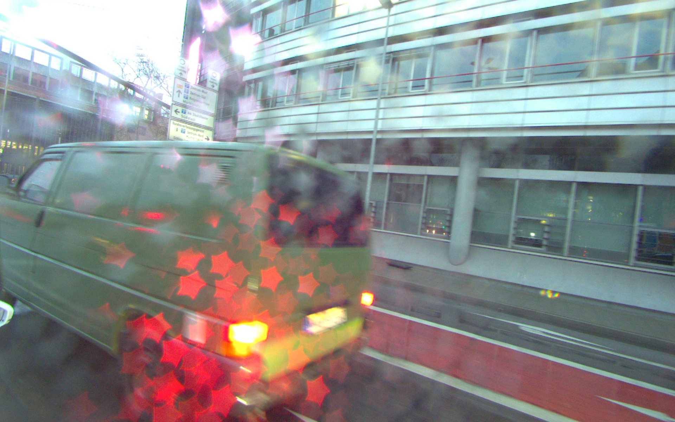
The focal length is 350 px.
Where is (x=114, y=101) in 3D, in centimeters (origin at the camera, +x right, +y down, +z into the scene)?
(-981, -501, 1514)

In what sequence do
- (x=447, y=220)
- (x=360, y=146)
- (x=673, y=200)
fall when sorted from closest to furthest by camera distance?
1. (x=673, y=200)
2. (x=447, y=220)
3. (x=360, y=146)

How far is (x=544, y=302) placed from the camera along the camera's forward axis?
884 cm

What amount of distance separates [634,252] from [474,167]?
15.6ft

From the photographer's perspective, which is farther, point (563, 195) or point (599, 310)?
point (563, 195)

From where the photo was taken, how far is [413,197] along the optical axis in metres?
17.6

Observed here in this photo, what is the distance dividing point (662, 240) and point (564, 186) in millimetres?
5904

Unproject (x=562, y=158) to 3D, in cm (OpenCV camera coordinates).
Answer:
(680, -180, 1057)

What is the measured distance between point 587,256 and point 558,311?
3250 mm

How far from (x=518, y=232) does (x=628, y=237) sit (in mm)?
2753

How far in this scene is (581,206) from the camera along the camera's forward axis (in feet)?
34.1

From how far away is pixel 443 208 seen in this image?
1236 centimetres

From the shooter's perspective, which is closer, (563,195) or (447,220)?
(563,195)

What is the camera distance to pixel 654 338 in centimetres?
669

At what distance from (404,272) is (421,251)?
177 cm

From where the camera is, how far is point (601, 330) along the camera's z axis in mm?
7068

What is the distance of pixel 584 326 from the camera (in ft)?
23.7

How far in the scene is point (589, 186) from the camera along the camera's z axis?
10.3 m

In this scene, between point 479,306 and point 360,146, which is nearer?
point 479,306

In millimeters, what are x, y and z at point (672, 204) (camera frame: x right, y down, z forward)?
(9014, -409, 9381)

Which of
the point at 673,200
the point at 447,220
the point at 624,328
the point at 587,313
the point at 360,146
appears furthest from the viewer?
the point at 360,146

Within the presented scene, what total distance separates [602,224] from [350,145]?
8.97 metres

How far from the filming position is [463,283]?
1029cm
